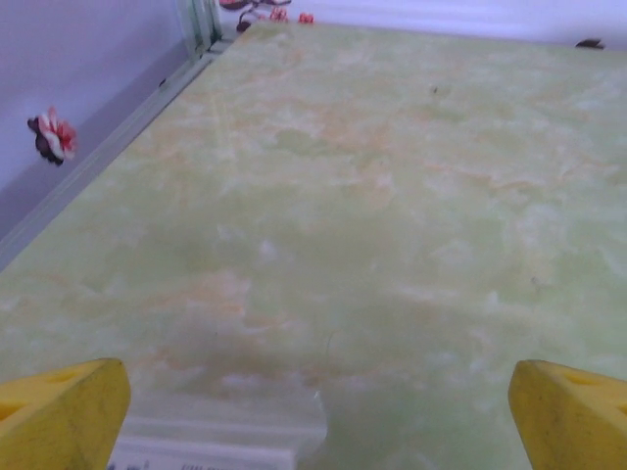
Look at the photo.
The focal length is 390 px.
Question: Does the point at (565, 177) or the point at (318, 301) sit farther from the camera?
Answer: point at (565, 177)

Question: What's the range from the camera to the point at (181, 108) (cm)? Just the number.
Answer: 30.8

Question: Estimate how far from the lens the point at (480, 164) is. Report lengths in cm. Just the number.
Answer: 25.1

